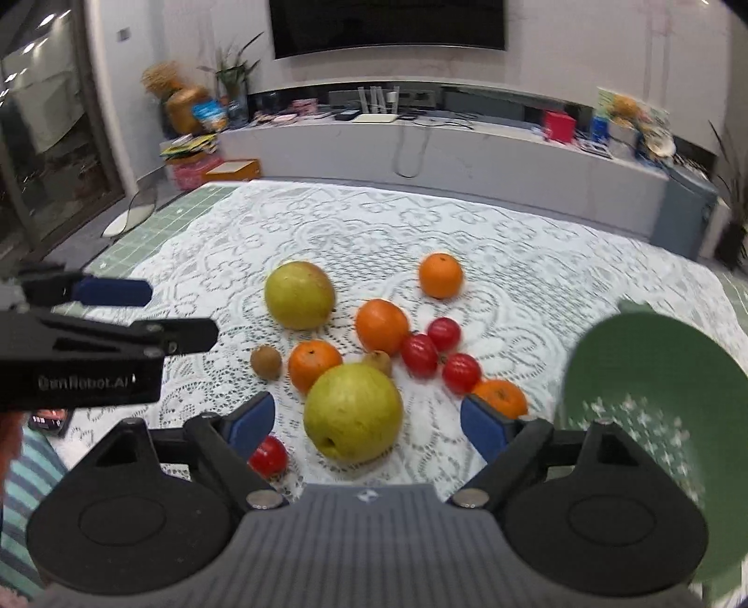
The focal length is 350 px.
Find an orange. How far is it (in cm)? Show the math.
Location: (312, 358)
Opposite edges: (290, 379), (331, 344)
Size in the image = √((331 − 290)² + (379 − 344)²) = 54 px
Physical size ≈ 4.1 cm
Distance = focal length × physical size ÷ size in the image = 350 × 4.1 ÷ 54 = 26.6 cm
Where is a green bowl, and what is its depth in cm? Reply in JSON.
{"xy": [648, 372], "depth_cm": 21.0}
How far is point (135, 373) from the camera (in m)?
0.10
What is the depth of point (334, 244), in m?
0.44
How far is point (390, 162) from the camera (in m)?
1.53
